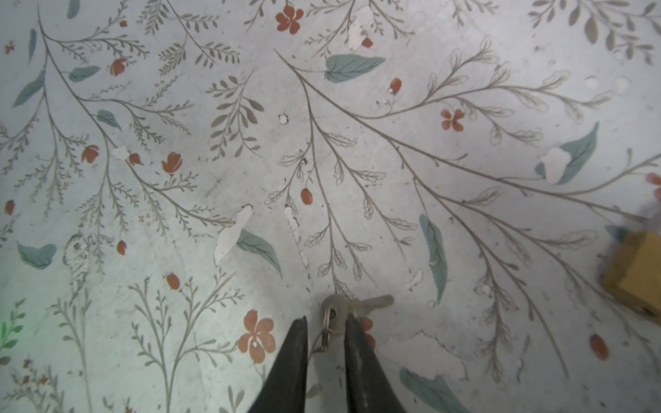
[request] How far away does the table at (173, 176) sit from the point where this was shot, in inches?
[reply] 5.1 inches
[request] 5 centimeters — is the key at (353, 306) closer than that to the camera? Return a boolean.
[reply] False
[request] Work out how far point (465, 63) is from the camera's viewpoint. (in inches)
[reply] 4.8 inches
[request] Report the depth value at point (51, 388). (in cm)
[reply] 11.7 centimeters
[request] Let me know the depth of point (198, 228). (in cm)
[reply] 12.3 centimeters
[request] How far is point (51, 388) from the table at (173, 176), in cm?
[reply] 11.2 centimeters
